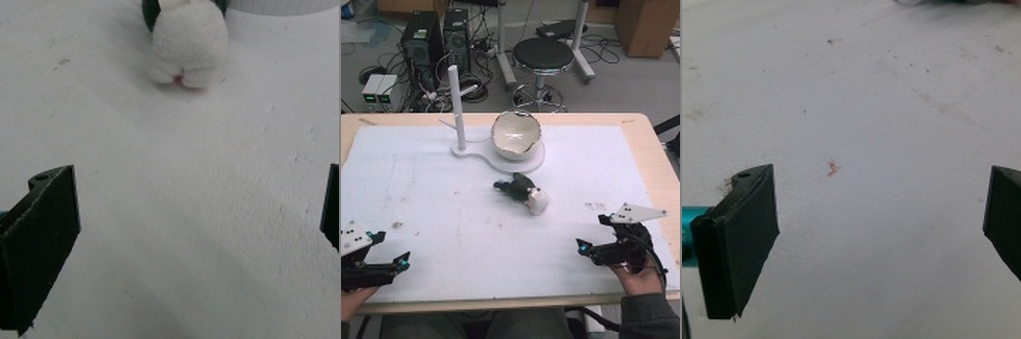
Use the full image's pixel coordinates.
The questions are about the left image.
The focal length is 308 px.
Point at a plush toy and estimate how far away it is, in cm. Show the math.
Pixel: (187, 38)
Endpoints: (151, 44), (226, 44)
Apparent span = 226 - 151 = 75 px
True span ≈ 4.6 cm
Distance = focal length · true span / apparent span = 308 · 4.6 / 75 = 18.9 cm
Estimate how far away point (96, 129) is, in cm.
19.9
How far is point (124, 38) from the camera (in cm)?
25.8
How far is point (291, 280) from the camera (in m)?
0.139
